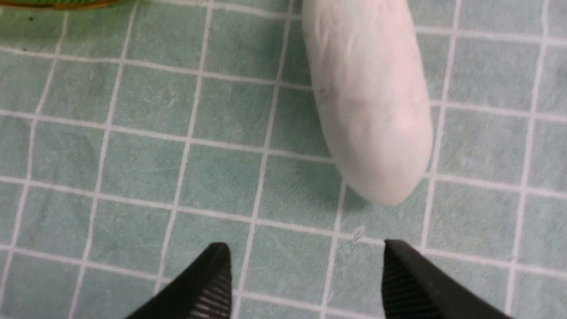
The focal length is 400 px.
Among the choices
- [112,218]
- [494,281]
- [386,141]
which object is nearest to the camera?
[386,141]

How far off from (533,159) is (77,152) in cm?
26.2

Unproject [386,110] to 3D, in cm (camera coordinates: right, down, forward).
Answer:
(4.2, -2.6, 18.1)

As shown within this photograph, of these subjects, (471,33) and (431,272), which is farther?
(471,33)

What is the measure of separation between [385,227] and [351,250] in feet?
0.076

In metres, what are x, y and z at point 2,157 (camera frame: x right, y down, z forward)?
(-0.180, -0.006, 0.250)

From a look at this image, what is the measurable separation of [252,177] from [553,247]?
0.167 metres

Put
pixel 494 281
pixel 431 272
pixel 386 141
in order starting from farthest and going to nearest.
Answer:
pixel 494 281, pixel 386 141, pixel 431 272

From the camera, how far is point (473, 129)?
0.224m

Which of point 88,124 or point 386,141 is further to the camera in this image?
point 88,124

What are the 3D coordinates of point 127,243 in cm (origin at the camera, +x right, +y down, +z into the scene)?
(-9.6, 4.5, 23.6)

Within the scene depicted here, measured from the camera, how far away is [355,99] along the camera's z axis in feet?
0.601

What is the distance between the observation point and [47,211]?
9.57 inches

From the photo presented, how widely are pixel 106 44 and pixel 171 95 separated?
5.4cm

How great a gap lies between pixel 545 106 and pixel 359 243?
127 millimetres

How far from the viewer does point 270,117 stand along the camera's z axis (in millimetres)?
235

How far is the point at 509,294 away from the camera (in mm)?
214

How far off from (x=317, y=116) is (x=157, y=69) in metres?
0.102

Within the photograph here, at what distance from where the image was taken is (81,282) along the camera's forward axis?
236 millimetres

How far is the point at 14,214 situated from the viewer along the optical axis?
245 millimetres

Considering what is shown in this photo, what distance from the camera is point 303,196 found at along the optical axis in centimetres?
23.0

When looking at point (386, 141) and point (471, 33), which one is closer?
point (386, 141)

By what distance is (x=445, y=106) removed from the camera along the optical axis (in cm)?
22.7
